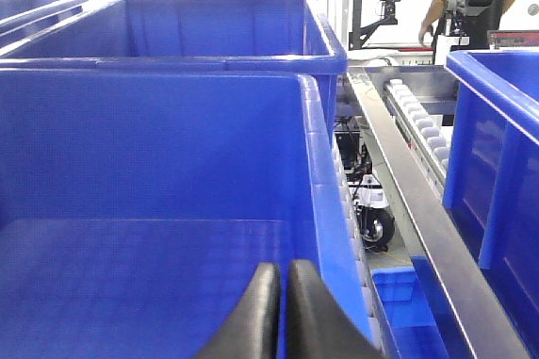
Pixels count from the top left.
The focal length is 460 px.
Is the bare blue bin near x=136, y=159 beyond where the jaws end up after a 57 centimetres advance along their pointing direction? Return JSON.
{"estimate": false}

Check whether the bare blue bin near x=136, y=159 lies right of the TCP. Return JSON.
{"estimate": false}

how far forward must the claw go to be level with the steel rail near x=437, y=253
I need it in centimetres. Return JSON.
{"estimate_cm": 24.0}

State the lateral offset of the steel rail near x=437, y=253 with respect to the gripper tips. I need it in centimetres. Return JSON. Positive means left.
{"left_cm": -13.3}

